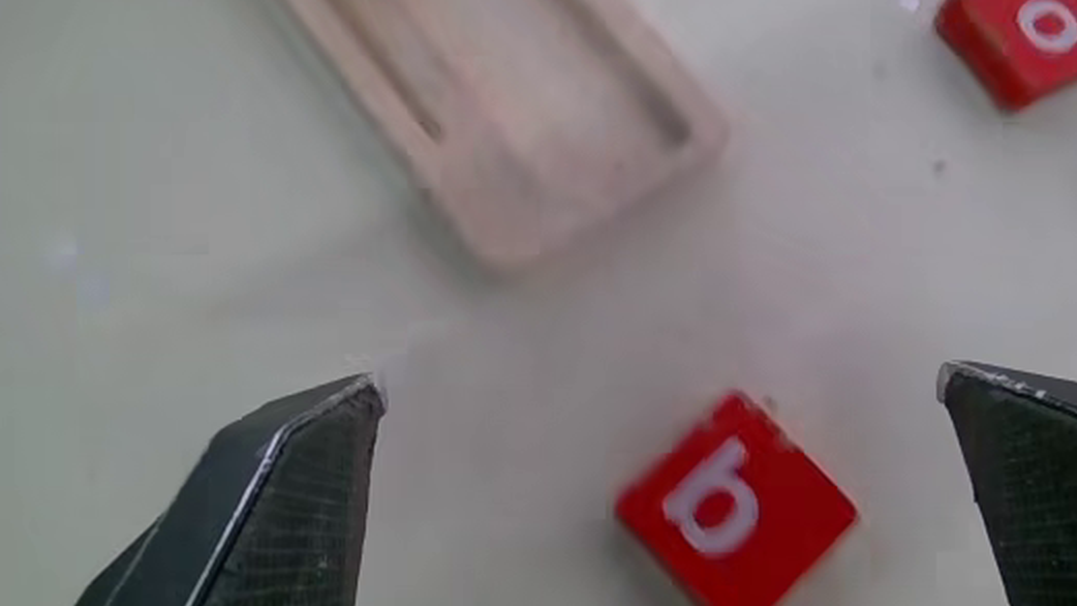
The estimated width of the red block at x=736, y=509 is 1.2 inches.
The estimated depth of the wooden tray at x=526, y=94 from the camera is 7.0 inches.
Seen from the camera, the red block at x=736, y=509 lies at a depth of 5.6 inches.
